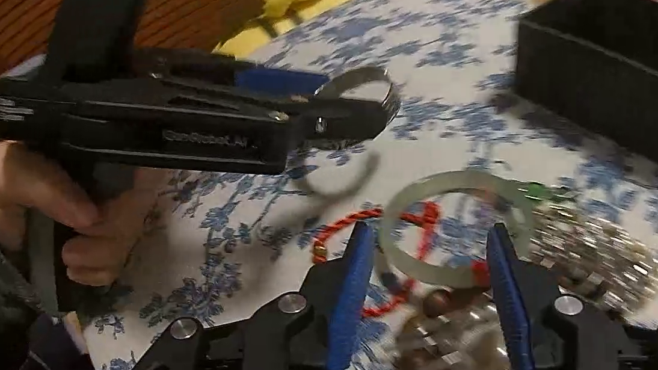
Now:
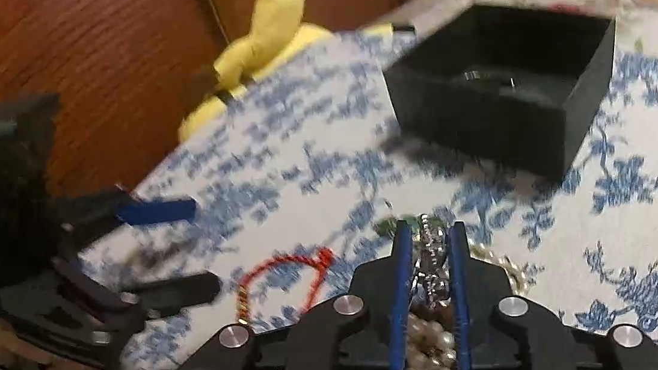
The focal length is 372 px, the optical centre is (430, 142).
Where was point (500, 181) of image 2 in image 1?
[619, 161]
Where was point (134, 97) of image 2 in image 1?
[162, 16]
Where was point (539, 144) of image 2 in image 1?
out of view
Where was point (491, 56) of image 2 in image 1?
[593, 36]
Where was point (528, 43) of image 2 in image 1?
[636, 32]
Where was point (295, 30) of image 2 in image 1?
out of view
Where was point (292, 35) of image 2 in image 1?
out of view
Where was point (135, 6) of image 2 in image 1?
out of view
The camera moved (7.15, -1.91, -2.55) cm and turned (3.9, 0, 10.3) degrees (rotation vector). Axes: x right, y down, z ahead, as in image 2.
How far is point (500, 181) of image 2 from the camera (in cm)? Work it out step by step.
In image 1: (619, 161)
Lens distortion: too large to triangulate
Depth by eye ≈ 22.5 cm
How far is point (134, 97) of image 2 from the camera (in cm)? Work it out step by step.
In image 1: (162, 16)
Lens distortion: too large to triangulate
Depth by eye ≈ 65.0 cm
